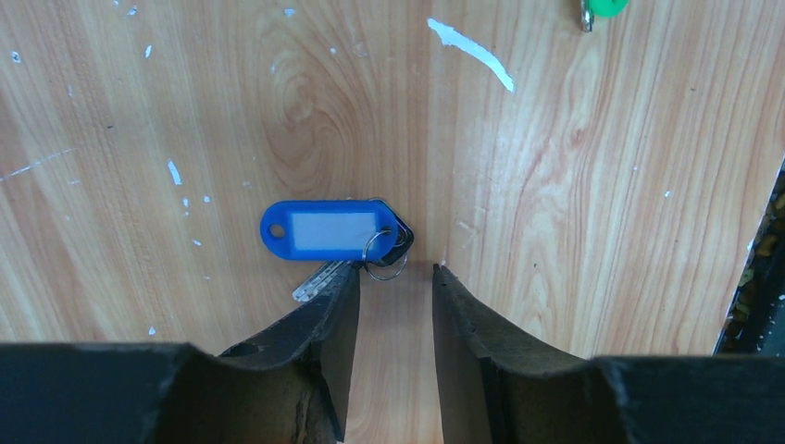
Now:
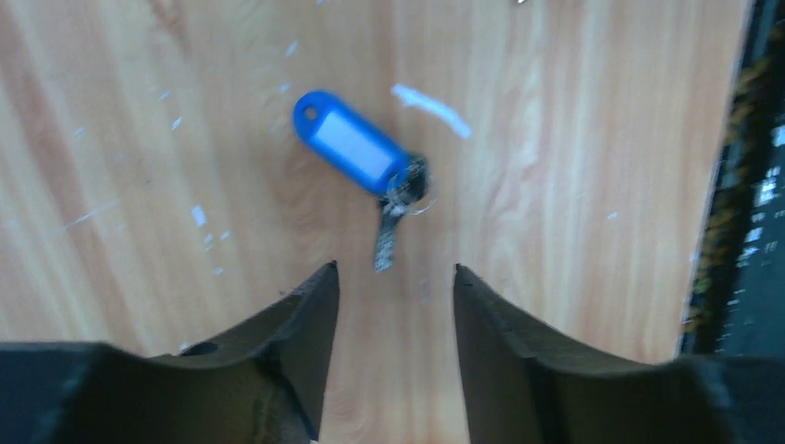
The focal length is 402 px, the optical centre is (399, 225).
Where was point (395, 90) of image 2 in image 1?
[431, 24]
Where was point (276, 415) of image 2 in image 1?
on the gripper
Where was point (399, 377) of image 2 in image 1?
[406, 372]
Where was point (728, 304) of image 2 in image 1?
[780, 299]
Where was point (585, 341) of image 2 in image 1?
[617, 335]
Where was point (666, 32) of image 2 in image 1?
out of view
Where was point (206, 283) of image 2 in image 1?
[182, 256]
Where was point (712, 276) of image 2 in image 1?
[754, 267]
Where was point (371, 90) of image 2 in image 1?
[400, 22]
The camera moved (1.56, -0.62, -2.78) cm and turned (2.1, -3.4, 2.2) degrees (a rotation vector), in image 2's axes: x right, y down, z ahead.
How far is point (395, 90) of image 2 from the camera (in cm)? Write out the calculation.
Same point in image 1: (431, 24)
Lens distortion: small
Without the rotation = (431, 24) rotated by (-2.1, 3.4, -2.2) degrees = (447, 39)
Parallax in x = 447 - 395 = 52 px
Pixels from centre = 447 - 399 = 48 px
Depth = (focal length × move right - pixels from centre × move ahead) / parallax = (402 × 1.56 - 48 × (-2.78)) / 52 = (627.12 - (-133.44)) / 52 = 760.56 / 52 = 14.6 cm
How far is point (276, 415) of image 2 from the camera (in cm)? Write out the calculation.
Same point in image 1: it moves with the camera, so can't triangulate
Estimated depth ≈ 6.9 cm
